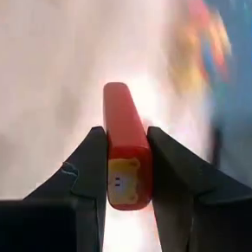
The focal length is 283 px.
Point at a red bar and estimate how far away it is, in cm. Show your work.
Location: (123, 144)
Opposite edges: (108, 147), (149, 145)
Apparent size = √((149 − 108)² + (147 − 145)²) = 41 px
True size ≈ 1.3 cm
Distance = focal length × true size / apparent size = 283 × 1.3 / 41 = 9.0 cm
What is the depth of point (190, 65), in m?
0.472
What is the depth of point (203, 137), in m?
0.515
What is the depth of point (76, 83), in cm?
27.8
